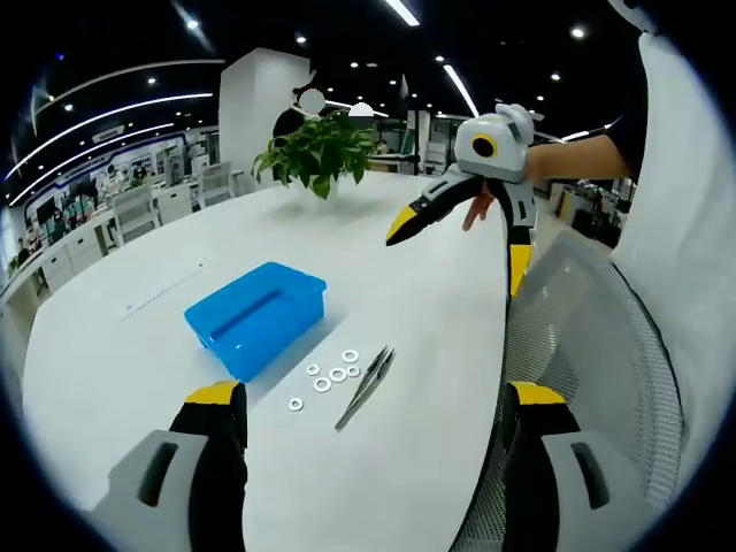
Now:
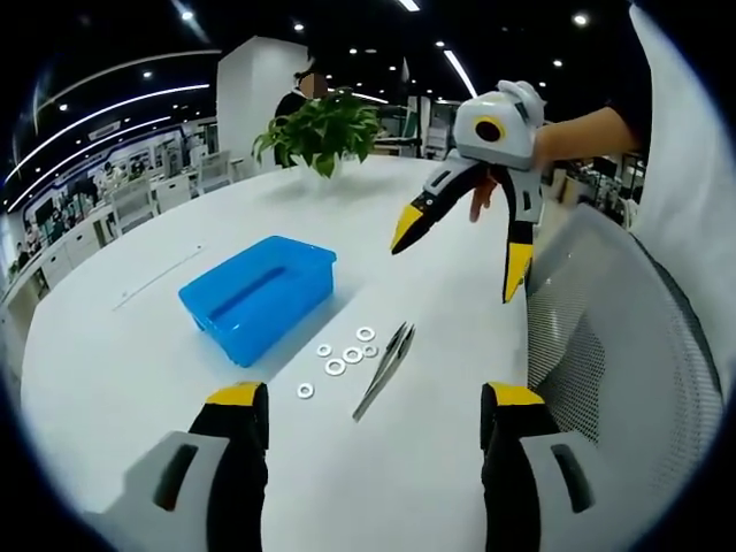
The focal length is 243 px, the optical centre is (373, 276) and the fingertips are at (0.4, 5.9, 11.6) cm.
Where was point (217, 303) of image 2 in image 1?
[219, 323]
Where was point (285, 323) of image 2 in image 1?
[280, 344]
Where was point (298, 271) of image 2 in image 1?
[292, 296]
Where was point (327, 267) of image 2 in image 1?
[318, 294]
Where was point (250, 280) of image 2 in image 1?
[249, 302]
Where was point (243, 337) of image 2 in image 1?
[243, 356]
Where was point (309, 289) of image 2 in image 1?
[302, 313]
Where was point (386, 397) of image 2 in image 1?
[368, 411]
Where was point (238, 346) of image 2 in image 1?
[239, 364]
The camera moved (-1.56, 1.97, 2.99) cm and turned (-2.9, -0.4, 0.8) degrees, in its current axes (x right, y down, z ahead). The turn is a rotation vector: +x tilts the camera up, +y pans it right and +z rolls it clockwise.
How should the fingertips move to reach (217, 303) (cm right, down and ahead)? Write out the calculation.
Match in image 1: (219, 323)
Lens distortion: too large to triangulate
Depth ~ 26.2 cm
Right of the camera ~ -19.7 cm
Down from the camera ~ 3.4 cm
From the fingertips = (right, down, depth) - fingertips = (-19.7, 3.4, 26.2) - (0.4, 5.9, 11.6) = (-20.1, -2.5, 14.6) cm
If I closed now, would that point be between the fingertips? no
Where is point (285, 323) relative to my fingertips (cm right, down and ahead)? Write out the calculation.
Match in image 1: (280, 344)
Lens distortion: too large to triangulate
Depth ~ 24.1 cm
Right of the camera ~ -9.2 cm
Down from the camera ~ 5.0 cm
From the fingertips = (right, down, depth) - fingertips = (-9.2, 5.0, 24.1) - (0.4, 5.9, 11.6) = (-9.6, -0.9, 12.5) cm
If I closed now, would that point be between the fingertips? no
